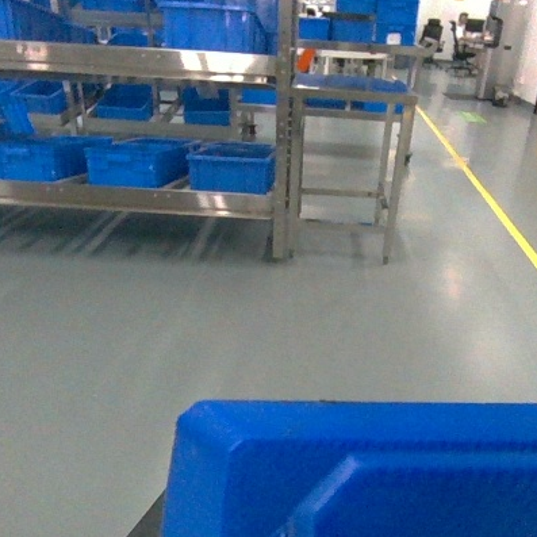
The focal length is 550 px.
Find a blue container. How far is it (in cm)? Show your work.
Position in the image: (236, 167)
Edge pixels: (189, 164), (274, 169)
Apparent size = sqrt((274 - 189)^2 + (169 - 164)^2) = 85 px
True size: about 36.1 cm
Distance from the camera = focal length * true size / apparent size = 550 * 36.1 / 85 = 233.6 cm
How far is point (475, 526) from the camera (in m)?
0.06
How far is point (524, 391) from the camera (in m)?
1.84
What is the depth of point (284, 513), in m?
0.07
